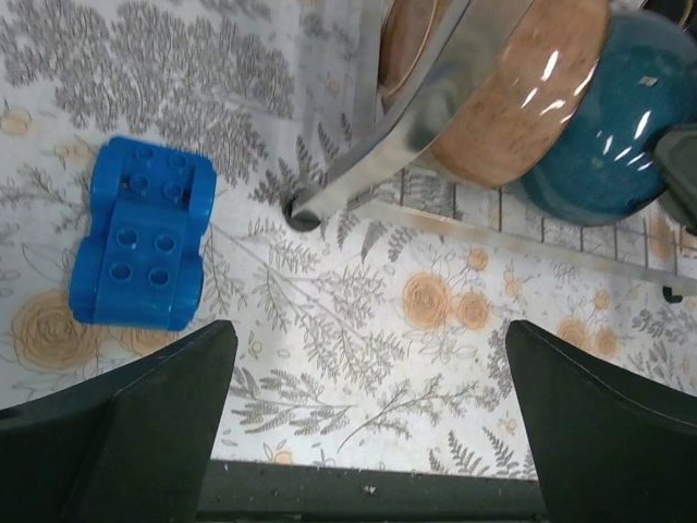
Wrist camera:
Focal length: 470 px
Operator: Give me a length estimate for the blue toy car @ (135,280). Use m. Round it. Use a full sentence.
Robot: Tip to tip, the blue toy car @ (135,280) measures about 0.09 m.
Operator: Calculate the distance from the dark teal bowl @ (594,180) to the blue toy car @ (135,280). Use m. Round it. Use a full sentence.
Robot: The estimated distance from the blue toy car @ (135,280) to the dark teal bowl @ (594,180) is 0.23 m.
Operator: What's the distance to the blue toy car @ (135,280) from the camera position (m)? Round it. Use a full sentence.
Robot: Along the camera's viewing axis, the blue toy car @ (135,280) is 0.21 m out.
